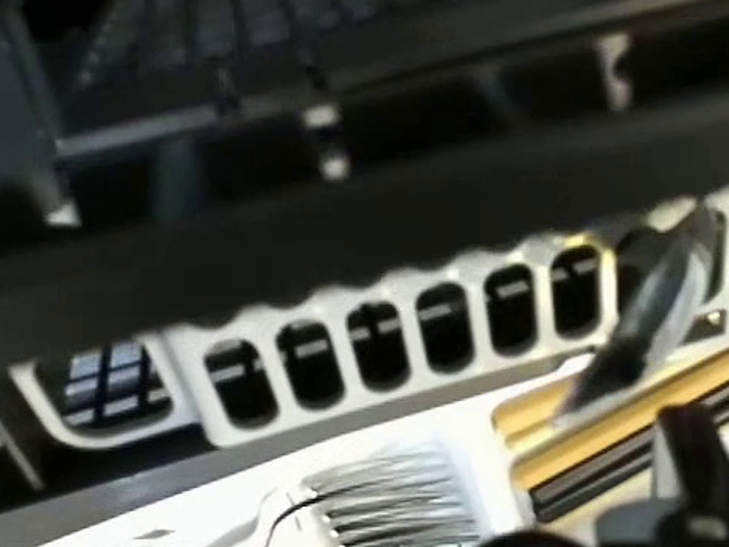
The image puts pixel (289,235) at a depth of 8 centimetres.
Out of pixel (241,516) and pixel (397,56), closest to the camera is pixel (397,56).
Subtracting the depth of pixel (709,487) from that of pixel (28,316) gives -5 centimetres.
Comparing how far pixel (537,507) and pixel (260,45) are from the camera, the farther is pixel (537,507).
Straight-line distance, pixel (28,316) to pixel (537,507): 31 centimetres.
